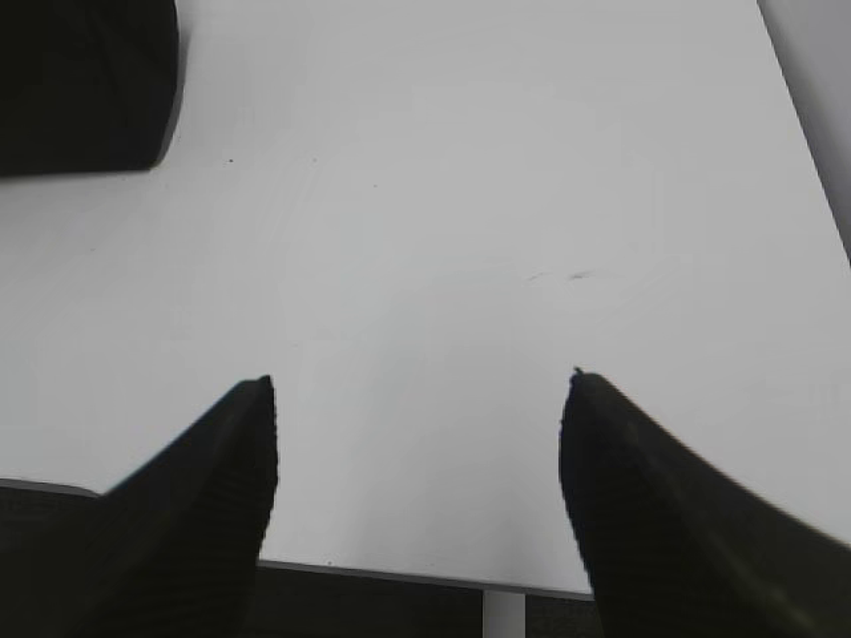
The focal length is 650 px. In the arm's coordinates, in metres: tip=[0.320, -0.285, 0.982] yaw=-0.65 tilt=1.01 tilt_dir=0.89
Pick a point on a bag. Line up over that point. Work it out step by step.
Bag: at (80, 80)
Spot straight below the gripper: (389, 614)
Gap right in the image ≈ -0.187 m
Gap up in the image ≈ 0.277 m
Image right, in the arm's axes = (cos(yaw), sin(yaw)) = (cos(-0.65), sin(-0.65)) = (0.796, -0.605)
Image up, in the arm's axes = (-sin(yaw), cos(yaw)) = (0.605, 0.796)
Move = gap right × image right + gap up × image up = -0.187 × (0.796, -0.605) + 0.277 × (0.605, 0.796) = (0.019, 0.334) m
Target = tip + move = (0.320, -0.285) + (0.019, 0.334) = (0.339, 0.049) m
Distance to move = √(0.019² + 0.334²) = 0.335 m
Lined up before the move (within 0.02 m)? 0.335 ≥ 0.02, so no
